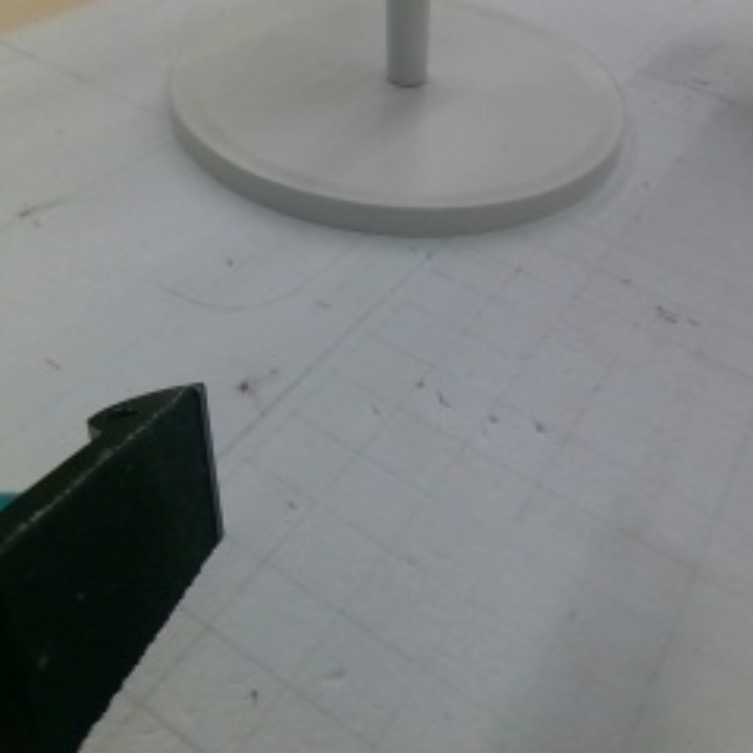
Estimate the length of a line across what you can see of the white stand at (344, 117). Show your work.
Actual size: about 19.5 cm
Endpoints: (177, 117), (622, 117)
Size in the image = 622 - 177 = 445 px
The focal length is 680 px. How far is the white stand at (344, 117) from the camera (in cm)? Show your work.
Depth = focal length * actual size / size in the image = 680 * 19.5 / 445 = 29.8 cm
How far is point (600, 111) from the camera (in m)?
0.320
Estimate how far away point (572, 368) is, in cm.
22.3
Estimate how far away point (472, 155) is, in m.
0.281
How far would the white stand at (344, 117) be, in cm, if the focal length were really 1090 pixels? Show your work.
Depth = focal length * actual size / size in the image = 1090 * 19.5 / 445 = 47.8 cm
